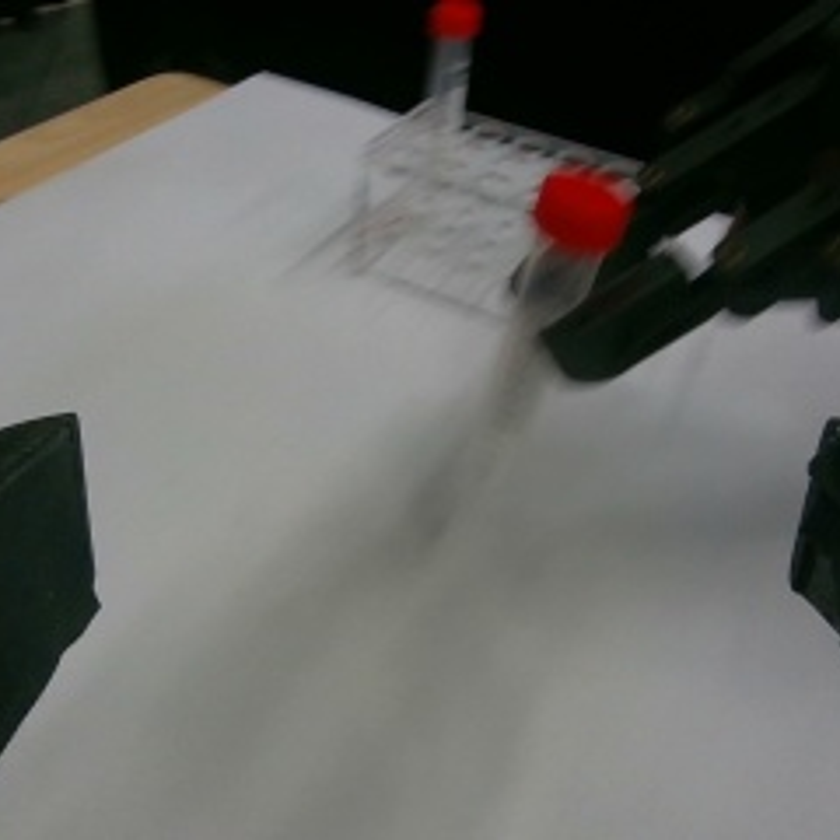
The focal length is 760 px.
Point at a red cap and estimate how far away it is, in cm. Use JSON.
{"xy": [586, 204], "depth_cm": 17.0}
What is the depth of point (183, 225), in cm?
44.6
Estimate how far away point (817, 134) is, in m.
0.198
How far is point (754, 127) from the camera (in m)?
0.195
